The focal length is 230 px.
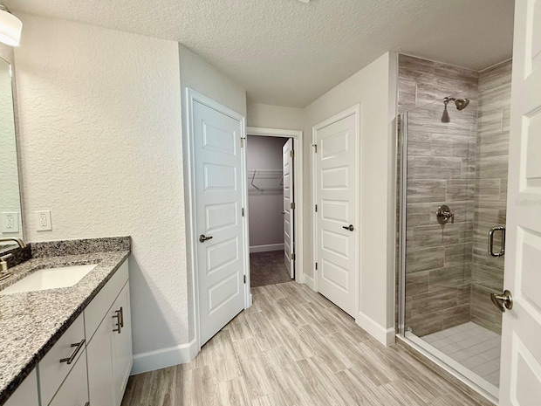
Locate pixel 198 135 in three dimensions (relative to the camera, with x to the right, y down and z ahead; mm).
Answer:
(-596, -555, 1891)

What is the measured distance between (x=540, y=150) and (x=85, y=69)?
2302 millimetres

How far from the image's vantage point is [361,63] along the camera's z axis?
2043mm

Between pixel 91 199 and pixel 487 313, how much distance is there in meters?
3.46

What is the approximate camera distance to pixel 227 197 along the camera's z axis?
227 cm

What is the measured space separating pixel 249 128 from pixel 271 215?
2.54 m

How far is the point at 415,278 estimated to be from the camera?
2069mm

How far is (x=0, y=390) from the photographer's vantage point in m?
0.47

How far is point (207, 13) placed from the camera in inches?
55.9

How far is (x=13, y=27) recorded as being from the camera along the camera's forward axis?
46.4 inches

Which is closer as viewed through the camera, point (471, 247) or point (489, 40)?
point (489, 40)

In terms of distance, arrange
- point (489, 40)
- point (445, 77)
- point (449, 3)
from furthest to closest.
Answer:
point (445, 77) > point (489, 40) > point (449, 3)

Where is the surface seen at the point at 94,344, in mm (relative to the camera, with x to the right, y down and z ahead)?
(-788, 633, 1022)

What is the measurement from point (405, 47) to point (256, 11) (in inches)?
47.6

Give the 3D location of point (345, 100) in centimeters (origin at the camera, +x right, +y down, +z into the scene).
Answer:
(78, -106, 238)

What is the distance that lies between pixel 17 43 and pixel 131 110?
0.58 metres

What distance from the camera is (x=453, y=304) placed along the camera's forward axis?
224cm

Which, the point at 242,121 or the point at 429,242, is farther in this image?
the point at 242,121

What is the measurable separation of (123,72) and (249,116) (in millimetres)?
1585

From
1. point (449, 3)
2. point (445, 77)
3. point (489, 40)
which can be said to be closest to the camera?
point (449, 3)

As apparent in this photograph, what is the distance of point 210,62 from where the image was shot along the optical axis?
6.57 ft

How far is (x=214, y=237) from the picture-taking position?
6.88 feet

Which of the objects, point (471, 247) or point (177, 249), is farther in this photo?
point (471, 247)
